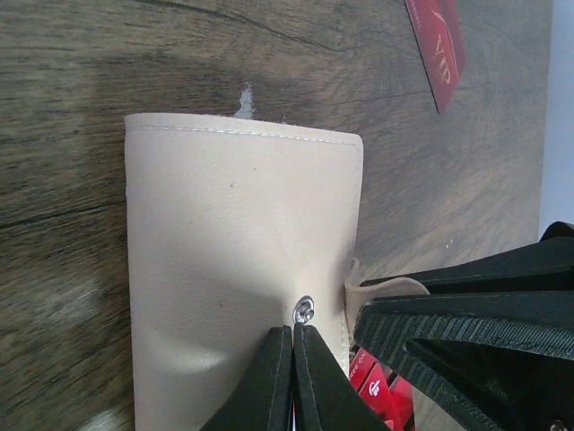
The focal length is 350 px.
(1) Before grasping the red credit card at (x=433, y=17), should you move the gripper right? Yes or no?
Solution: Yes
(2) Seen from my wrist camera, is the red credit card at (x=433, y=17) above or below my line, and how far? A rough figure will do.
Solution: Up by 0.09 m
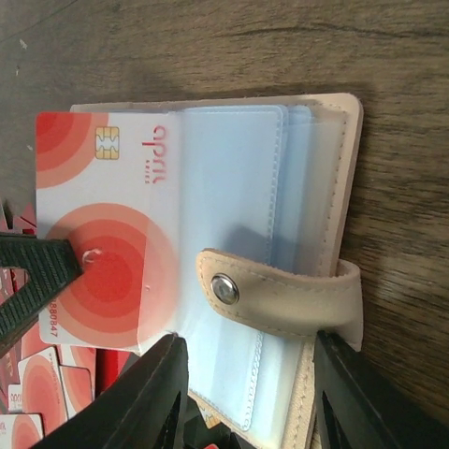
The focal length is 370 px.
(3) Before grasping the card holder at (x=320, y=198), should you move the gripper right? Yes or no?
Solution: Yes
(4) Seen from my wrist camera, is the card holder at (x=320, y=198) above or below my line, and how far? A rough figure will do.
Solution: Up by 0.04 m
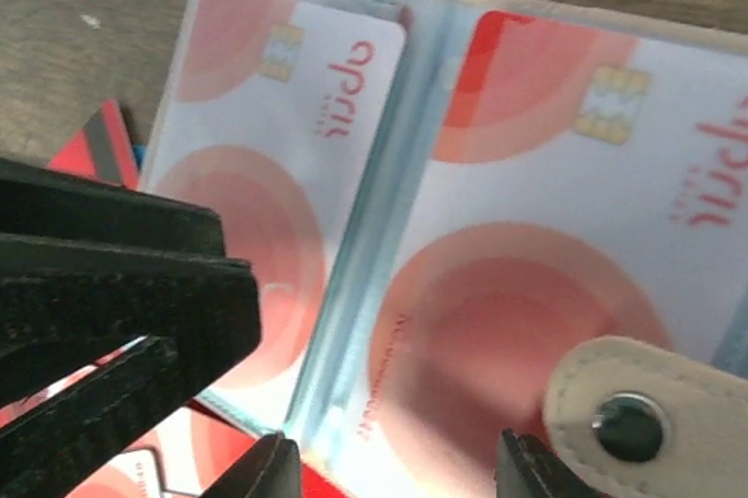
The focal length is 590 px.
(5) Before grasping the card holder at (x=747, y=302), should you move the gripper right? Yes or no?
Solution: Yes
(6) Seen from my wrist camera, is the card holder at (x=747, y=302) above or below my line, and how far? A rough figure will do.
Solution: Up by 0.03 m
